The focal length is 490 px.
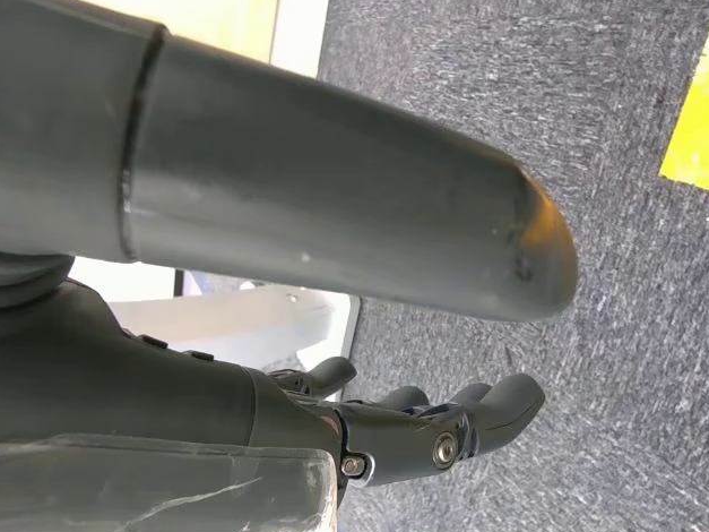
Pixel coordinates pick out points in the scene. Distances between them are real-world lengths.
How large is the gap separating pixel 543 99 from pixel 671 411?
0.492 metres

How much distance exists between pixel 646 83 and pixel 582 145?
0.376 ft

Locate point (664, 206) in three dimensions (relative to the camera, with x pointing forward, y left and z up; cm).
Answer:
(58.4, -39.6, 7.6)

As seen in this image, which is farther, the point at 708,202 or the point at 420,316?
the point at 420,316

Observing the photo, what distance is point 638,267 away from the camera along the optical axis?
613 mm

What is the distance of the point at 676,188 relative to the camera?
0.571m

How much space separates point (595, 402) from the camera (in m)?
0.667

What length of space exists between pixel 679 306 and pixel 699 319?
2.9 centimetres

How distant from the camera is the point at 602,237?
26.00 inches

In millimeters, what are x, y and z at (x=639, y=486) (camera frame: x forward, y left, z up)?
(612, -383, -297)

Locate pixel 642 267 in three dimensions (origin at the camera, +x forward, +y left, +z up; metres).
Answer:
(0.609, -0.382, -0.002)

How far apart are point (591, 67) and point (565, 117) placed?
0.247ft

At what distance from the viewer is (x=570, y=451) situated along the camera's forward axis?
704mm

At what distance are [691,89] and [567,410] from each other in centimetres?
47.0

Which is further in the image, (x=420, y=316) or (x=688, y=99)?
(x=420, y=316)

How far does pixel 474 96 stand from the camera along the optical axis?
87.9 centimetres

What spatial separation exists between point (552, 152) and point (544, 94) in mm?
95

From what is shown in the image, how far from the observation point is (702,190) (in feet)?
1.784

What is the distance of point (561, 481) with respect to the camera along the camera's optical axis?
71.8cm

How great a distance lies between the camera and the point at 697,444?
550mm

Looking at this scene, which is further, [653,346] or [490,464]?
[490,464]
